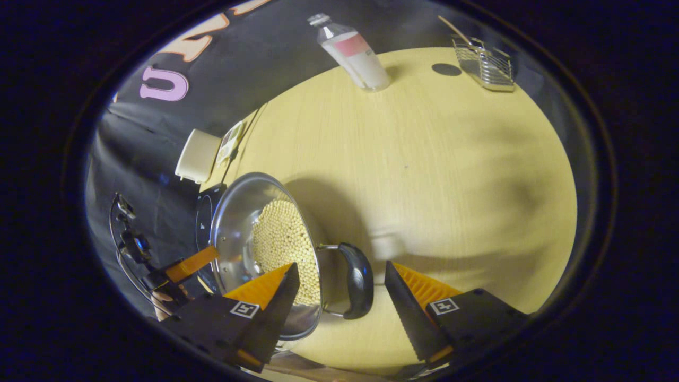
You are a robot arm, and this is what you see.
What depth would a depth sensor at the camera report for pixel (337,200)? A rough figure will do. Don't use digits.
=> twenty-two centimetres
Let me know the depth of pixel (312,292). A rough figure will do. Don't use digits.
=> twenty centimetres
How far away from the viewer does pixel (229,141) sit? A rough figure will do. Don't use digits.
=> forty-nine centimetres
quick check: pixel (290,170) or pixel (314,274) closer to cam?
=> pixel (314,274)
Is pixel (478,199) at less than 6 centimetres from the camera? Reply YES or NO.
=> NO
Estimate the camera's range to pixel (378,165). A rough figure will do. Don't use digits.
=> twenty-one centimetres
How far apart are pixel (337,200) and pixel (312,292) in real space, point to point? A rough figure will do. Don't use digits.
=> fifteen centimetres
